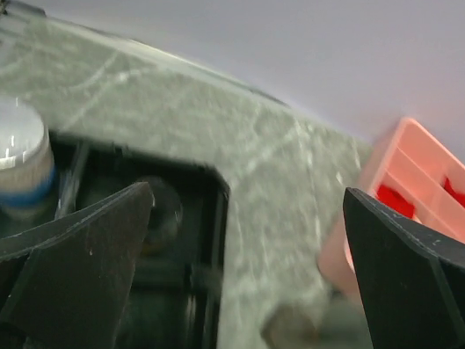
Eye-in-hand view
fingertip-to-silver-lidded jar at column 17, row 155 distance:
200 mm.
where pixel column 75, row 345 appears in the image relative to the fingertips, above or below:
Below.
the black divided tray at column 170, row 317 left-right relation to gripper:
Left.
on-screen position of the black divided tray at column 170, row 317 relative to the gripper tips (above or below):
Below.
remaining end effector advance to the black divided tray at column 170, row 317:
18 mm.
